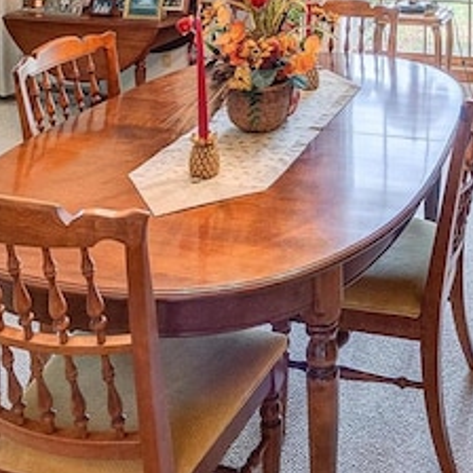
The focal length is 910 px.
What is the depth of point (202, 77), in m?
2.02
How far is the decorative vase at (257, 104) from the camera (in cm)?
242.0
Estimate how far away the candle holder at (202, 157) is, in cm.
203.3
